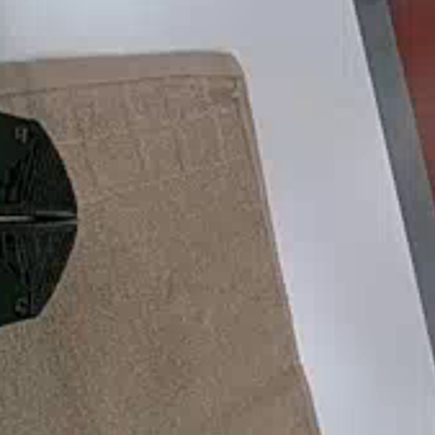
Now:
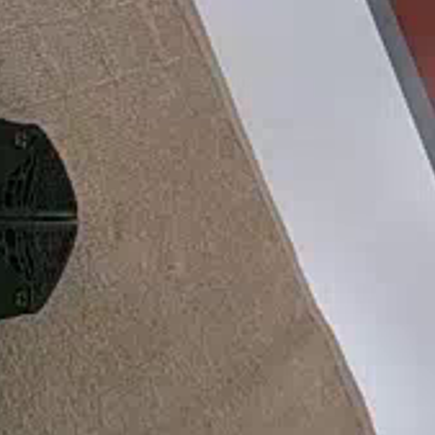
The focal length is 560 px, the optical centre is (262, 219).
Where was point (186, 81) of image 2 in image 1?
[223, 175]
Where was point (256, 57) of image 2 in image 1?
[278, 152]
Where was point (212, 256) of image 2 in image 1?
[224, 316]
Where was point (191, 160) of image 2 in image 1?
[219, 240]
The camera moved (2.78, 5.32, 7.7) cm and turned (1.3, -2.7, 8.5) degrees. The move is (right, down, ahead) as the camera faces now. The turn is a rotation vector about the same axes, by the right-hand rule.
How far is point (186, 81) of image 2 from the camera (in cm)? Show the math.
In image 1: (223, 175)
Lens distortion: small
Without the rotation = (223, 175) rotated by (-1.3, 2.7, -8.5) degrees = (244, 192)
Disparity in y = 192 - 81 = 111 px
Pixels from centre = 192 - 219 = -27 px
Depth = (focal length * move down - pixels from centre * move ahead) / disparity = (560 * 5.32 - (-27) * 7.7) / 111 = (2979.2 - (-207.9)) / 111 = 3187.1 / 111 = 28.7 cm
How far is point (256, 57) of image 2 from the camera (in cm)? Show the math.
In image 1: (278, 152)
Lens distortion: small
Without the rotation = (278, 152) rotated by (-1.3, 2.7, -8.5) degrees = (295, 161)
Disparity in y = 161 - 57 = 104 px
Pixels from centre = 161 - 219 = -58 px
Depth = (focal length * move down - pixels from centre * move ahead) / disparity = (560 * 5.32 - (-58) * 7.7) / 104 = (2979.2 - (-446.6)) / 104 = 3425.8 / 104 = 32.9 cm
